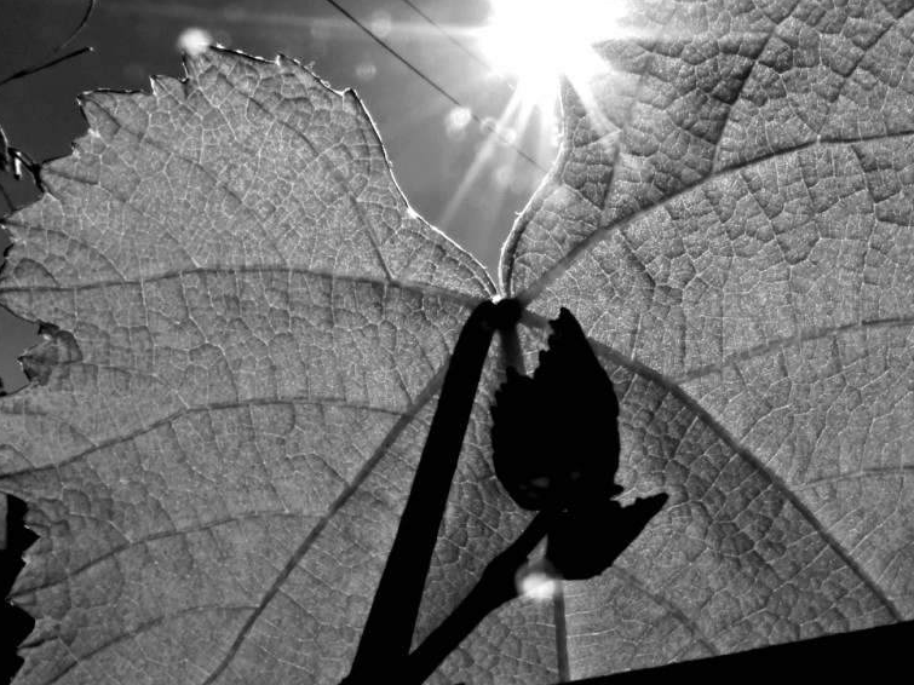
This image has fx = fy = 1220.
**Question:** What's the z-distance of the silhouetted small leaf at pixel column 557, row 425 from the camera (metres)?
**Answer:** 0.142

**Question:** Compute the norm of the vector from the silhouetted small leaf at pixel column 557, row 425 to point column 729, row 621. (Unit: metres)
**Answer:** 0.080

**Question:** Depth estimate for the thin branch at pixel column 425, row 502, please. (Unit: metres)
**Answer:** 0.153

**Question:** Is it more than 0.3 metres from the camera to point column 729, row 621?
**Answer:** no

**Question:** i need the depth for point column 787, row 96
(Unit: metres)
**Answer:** 0.191

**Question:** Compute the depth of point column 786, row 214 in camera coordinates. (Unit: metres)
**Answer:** 0.195

